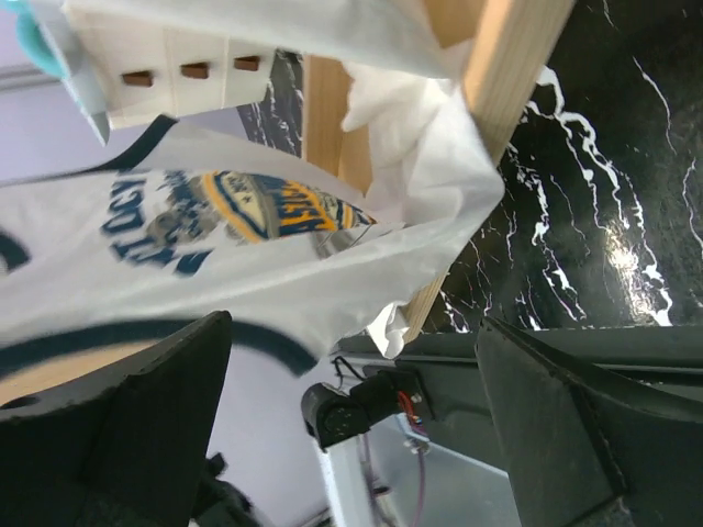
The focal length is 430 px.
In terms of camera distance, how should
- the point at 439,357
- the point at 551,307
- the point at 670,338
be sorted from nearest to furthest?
1. the point at 670,338
2. the point at 551,307
3. the point at 439,357

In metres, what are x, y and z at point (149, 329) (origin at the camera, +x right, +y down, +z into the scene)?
(-0.114, 0.034, 0.236)

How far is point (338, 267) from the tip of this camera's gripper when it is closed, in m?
0.117

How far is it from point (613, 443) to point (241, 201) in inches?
11.18

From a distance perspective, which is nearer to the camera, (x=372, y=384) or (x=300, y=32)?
(x=300, y=32)

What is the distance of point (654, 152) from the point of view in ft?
0.751

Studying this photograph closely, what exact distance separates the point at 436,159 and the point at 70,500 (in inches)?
11.01

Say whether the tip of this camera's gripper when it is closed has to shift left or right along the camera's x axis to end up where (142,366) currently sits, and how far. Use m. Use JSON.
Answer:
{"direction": "left", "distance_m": 0.047}

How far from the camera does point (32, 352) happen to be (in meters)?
0.220

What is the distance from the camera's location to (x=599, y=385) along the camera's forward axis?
83mm

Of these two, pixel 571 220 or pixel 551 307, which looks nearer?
pixel 571 220

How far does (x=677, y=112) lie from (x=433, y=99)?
13.6 centimetres

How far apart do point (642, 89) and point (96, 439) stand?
27.6cm

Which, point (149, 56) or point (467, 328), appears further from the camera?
point (149, 56)

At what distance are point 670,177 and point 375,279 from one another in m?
0.175

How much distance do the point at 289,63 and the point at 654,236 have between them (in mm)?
530

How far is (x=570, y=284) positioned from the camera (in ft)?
1.008

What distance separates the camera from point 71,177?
1.133 ft

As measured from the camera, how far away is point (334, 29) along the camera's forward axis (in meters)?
0.197

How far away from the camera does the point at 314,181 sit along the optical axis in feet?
1.414

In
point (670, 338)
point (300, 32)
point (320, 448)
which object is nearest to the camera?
point (300, 32)

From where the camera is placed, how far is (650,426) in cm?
6.1

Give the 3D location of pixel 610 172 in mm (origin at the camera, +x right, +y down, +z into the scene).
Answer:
(152, -57, 254)

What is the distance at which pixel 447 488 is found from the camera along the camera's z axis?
62.1 centimetres

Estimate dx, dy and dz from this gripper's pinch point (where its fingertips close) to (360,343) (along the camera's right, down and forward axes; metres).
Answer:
(0.010, 0.113, 0.613)

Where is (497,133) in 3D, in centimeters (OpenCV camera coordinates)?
(9.9, -9.5, 30.2)

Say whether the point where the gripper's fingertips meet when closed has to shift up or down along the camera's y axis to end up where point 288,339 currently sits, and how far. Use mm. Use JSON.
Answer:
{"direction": "down", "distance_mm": 21}
